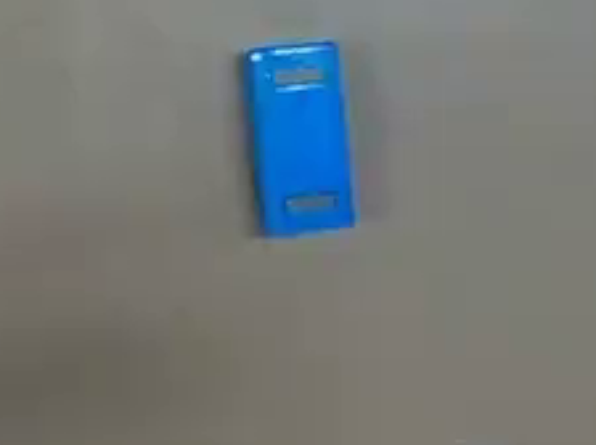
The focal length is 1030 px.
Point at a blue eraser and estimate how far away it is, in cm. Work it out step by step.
Position in the image: (298, 115)
Edges: (288, 43), (310, 232)
Size in the image = sqrt((310 - 288)^2 + (232 - 43)^2) = 190 px
Physical size ≈ 10.9 cm
Depth = focal length * physical size / size in the image = 1030 * 10.9 / 190 = 59.1 cm
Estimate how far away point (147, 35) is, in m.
0.616
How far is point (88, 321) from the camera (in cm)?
62.2
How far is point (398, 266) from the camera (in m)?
0.623
